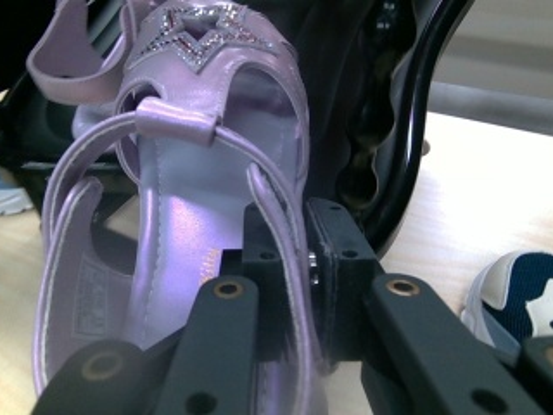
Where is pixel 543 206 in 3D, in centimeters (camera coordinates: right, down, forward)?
(24.1, -0.1, 35.0)

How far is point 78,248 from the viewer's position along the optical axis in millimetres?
104

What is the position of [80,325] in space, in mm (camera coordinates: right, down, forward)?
(-55, 33, 102)

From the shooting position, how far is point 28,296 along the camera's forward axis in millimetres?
276

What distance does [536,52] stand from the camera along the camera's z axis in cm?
176.1

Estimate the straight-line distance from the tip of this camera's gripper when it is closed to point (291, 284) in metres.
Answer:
0.033

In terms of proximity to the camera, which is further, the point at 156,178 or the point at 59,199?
the point at 156,178

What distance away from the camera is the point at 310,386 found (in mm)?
80

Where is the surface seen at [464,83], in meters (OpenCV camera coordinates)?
(0.965, -0.638, 1.974)

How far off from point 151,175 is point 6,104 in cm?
20.2

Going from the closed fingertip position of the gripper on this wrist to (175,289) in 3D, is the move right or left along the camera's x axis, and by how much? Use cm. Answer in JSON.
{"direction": "left", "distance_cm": 3.5}

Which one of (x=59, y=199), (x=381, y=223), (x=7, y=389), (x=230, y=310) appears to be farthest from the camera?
(x=7, y=389)

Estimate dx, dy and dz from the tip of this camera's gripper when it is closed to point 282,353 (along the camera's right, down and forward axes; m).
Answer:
(-0.002, 0.026, -0.030)

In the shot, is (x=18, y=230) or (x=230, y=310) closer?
(x=230, y=310)

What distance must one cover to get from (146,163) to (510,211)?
33.3 centimetres

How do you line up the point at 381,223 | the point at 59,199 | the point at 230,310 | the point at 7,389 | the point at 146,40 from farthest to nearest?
the point at 7,389
the point at 381,223
the point at 146,40
the point at 59,199
the point at 230,310

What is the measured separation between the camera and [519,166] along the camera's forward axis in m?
0.390

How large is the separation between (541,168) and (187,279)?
40.6 centimetres

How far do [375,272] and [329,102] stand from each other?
6.15 inches

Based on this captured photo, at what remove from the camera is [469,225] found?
0.332 meters

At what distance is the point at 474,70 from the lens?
6.281 feet

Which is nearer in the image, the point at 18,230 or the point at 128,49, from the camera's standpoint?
the point at 128,49

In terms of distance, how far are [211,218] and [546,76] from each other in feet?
7.258

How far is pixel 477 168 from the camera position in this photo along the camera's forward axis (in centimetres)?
38.9

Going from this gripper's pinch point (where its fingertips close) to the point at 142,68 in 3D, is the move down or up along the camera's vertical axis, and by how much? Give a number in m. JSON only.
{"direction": "up", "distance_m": 0.049}

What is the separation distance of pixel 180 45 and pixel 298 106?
0.042 metres

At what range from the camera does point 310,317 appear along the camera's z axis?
8.2 cm
